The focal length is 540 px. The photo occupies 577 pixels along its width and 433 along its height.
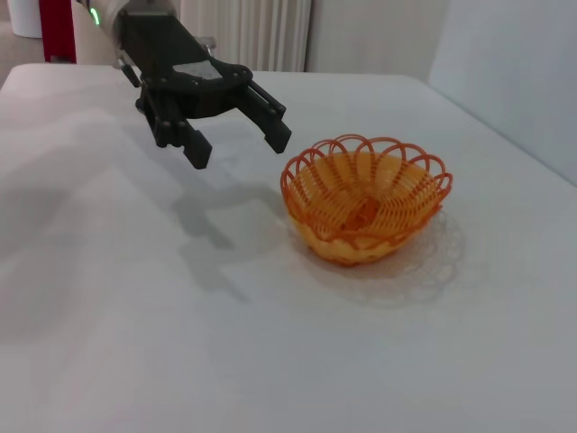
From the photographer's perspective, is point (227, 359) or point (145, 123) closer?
point (227, 359)

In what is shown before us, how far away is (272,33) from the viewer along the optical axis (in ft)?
5.586

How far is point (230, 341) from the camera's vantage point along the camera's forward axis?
1.080ft

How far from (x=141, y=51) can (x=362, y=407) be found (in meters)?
0.299

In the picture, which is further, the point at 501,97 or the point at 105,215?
the point at 501,97

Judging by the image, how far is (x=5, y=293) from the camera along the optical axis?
344mm

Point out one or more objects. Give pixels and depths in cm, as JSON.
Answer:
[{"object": "basket", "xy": [365, 198], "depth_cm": 46.8}]

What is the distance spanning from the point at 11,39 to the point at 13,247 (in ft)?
10.086

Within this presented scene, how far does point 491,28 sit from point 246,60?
3.681 ft

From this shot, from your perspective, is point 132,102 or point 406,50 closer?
point 132,102

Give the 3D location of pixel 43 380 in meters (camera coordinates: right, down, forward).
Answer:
(-0.132, 0.086, 0.290)

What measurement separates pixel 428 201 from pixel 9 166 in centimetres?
36.3

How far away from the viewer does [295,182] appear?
0.426 metres

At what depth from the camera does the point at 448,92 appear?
80.0 cm

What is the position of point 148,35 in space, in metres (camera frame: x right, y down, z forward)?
(-0.111, -0.138, 0.418)

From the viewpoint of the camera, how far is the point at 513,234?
1.572 feet

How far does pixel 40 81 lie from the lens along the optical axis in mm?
684

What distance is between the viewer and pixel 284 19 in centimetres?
168.7
